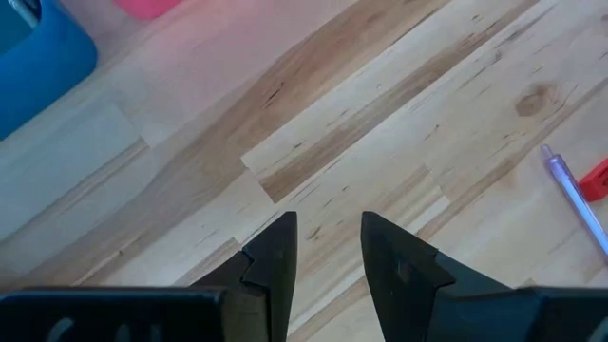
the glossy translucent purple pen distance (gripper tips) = 25.2 cm
